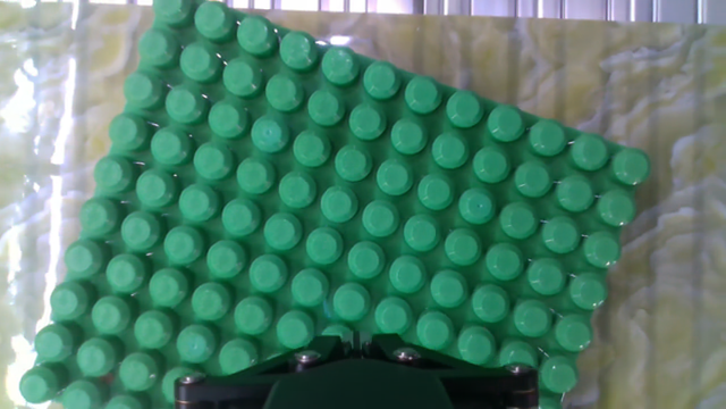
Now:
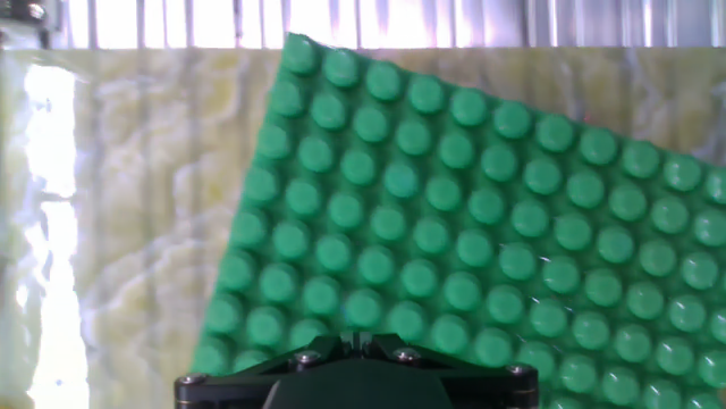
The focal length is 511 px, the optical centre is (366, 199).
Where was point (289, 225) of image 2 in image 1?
[154, 174]
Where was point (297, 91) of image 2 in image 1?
[165, 41]
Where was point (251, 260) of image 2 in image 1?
[116, 208]
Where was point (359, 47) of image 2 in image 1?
[250, 7]
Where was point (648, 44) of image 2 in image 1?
[540, 16]
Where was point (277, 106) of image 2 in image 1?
[148, 56]
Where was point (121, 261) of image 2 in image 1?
[6, 210]
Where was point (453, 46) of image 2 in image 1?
[345, 10]
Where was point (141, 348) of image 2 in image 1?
[22, 297]
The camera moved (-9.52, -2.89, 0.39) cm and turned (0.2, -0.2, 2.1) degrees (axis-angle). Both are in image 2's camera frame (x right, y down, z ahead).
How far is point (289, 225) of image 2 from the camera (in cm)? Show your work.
Match in image 1: (154, 174)
Lens distortion: small
With the camera's turn undone = (154, 174) rotated by (-0.2, 0.2, -2.1) degrees = (155, 184)
Disparity in x = 155 − 289 = -134 px
Pixels from centre = 155 − 366 = -211 px
Depth = (focal length × move right − pixels from centre × move ahead) / disparity = (511 × (-9.52) − (-211) × 0.39) / (-134) = (-4864.72 − (-82.29)) / (-134) = -4782.43 / (-134) = 35.7 cm
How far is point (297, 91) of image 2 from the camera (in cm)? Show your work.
Match in image 1: (165, 41)
Lens distortion: small
With the camera's turn undone = (165, 41) rotated by (-0.2, 0.2, -2.1) degrees = (162, 51)
Disparity in x = 162 − 297 = -135 px
Pixels from centre = 162 − 366 = -204 px
Depth = (focal length × move right − pixels from centre × move ahead) / disparity = (511 × (-9.52) − (-204) × 0.39) / (-135) = (-4864.72 − (-79.56)) / (-135) = -4785.16 / (-135) = 35.4 cm
